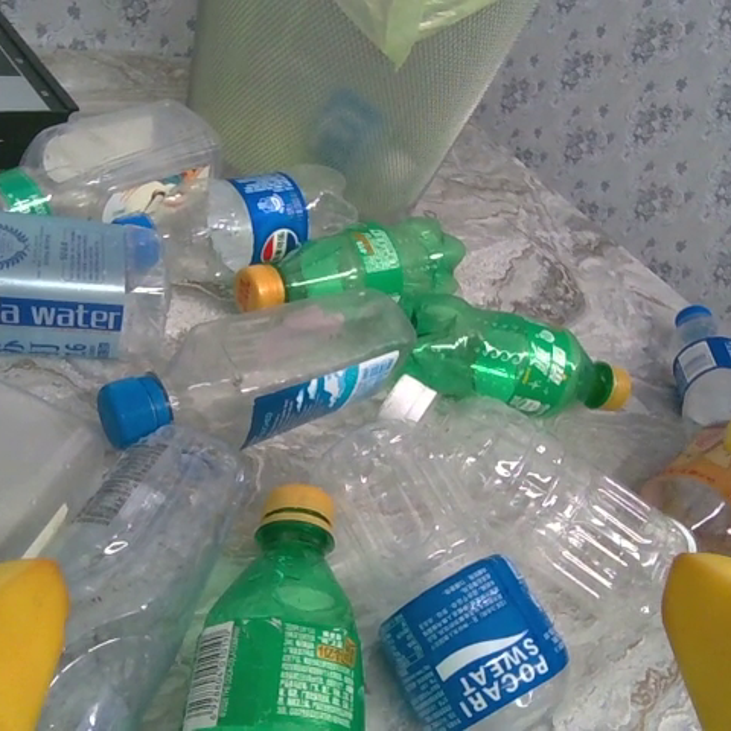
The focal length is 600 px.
Q1. Would moving the green plastic bottle at [520, 361] left or right bring it to the horizontal centre of the image?
1: right 2: left
A1. 2

Q2. For a robot that picked up the white cap at [408, 402], which way would it carry it to reach the green plastic bottle at [520, 361], left or right in the frame?
1: right 2: left
A2. 1

